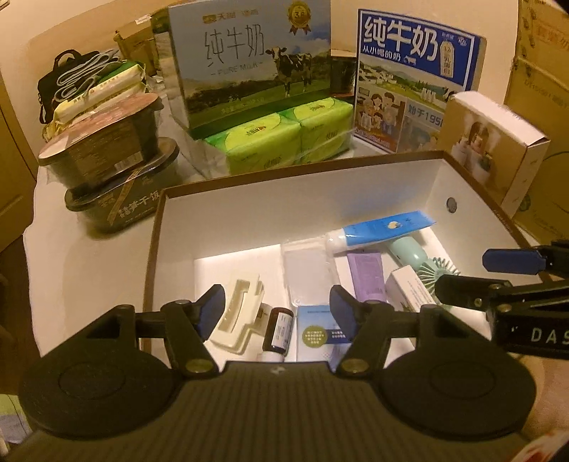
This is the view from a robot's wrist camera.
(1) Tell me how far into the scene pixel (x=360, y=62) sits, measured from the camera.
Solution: 41.4 cm from the camera.
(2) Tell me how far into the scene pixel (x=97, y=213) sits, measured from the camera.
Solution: 32.6 cm from the camera.
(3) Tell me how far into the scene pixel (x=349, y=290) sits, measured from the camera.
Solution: 28.8 cm from the camera.
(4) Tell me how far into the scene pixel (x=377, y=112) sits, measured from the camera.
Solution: 45.3 cm from the camera.
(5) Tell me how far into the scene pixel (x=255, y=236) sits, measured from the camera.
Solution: 31.6 cm from the camera.
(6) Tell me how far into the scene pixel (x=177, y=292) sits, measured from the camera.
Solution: 23.1 cm from the camera.
